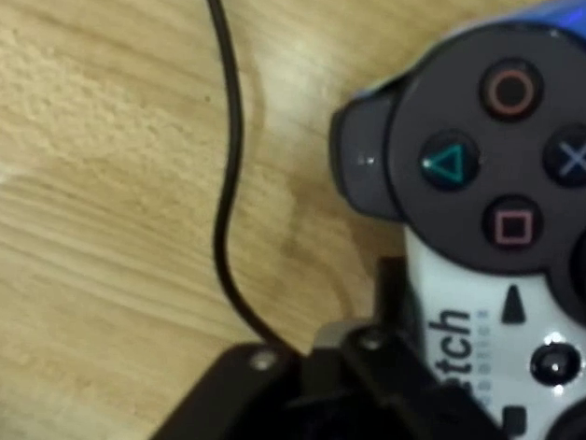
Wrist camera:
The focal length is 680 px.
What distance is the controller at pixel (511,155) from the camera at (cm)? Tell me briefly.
The controller at pixel (511,155) has a depth from the camera of 11.7 cm.
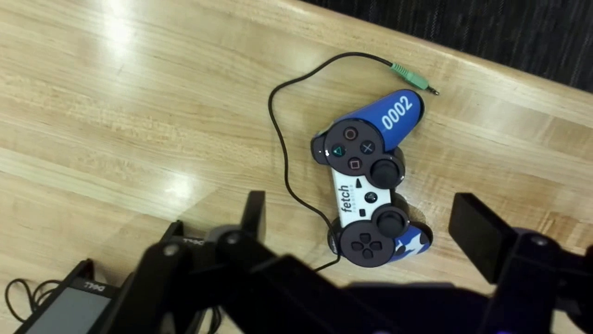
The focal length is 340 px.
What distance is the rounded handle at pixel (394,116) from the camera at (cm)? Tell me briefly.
The rounded handle at pixel (394,116) has a depth from the camera of 26.5 cm.
